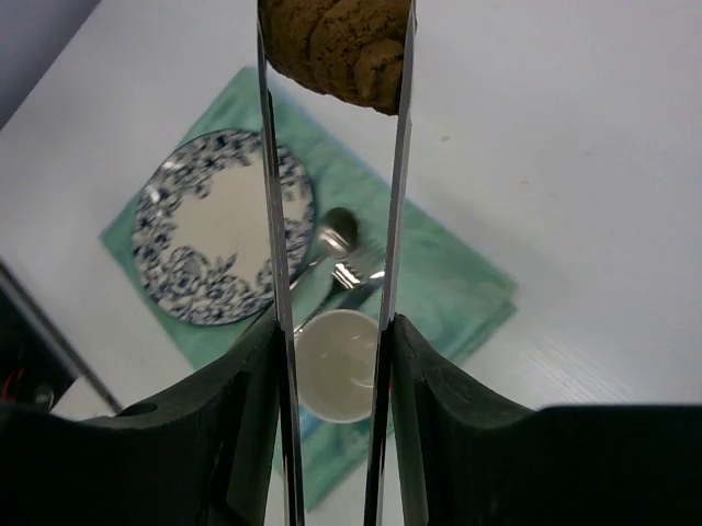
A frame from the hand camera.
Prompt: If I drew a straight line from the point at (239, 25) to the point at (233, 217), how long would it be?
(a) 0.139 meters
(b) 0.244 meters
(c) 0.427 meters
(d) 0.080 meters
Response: (b)

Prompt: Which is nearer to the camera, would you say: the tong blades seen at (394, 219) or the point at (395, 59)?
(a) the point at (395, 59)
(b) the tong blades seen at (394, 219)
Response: (a)

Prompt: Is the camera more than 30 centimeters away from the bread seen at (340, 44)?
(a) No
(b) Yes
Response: (a)

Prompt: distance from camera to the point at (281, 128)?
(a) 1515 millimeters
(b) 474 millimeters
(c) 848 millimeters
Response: (b)

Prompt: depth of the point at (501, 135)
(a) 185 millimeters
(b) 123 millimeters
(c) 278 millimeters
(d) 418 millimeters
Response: (d)

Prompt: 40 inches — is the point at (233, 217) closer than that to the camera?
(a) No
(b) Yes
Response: (b)

